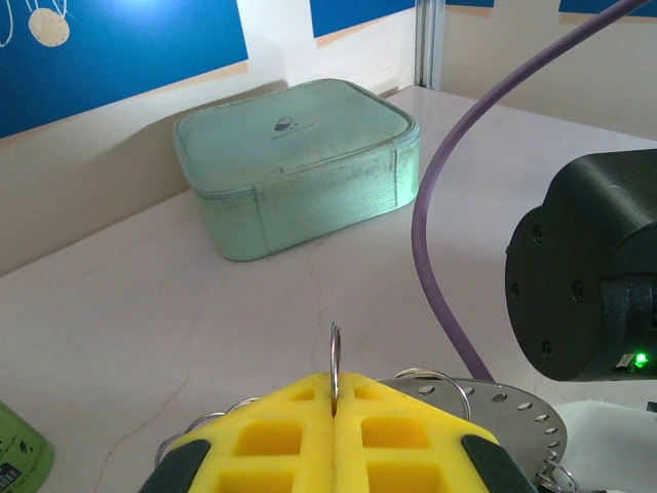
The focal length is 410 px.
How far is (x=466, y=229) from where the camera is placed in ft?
1.419

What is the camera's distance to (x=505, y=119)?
0.632 m

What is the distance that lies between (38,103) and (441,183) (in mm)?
473

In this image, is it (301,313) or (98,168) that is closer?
(301,313)

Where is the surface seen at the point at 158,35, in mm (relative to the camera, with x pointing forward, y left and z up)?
(490, 209, 258)

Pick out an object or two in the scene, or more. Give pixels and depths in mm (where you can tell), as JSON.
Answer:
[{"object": "keyring", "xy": [335, 354]}, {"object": "perforated silver disc", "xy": [503, 406], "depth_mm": 118}]

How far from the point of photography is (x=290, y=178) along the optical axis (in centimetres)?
39.1

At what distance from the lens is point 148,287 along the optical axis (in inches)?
16.35

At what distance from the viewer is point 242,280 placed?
407 millimetres

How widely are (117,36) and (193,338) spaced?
1.192ft

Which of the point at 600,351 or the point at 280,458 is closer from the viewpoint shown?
the point at 280,458

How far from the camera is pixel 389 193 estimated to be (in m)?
0.451

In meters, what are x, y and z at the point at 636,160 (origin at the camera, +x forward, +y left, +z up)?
(0.115, -0.088, 0.024)

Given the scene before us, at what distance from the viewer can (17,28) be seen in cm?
40.4

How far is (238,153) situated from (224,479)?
400mm

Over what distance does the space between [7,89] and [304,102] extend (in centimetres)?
32.2

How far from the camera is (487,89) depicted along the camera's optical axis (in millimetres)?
770

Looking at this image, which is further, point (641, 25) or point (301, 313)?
point (641, 25)
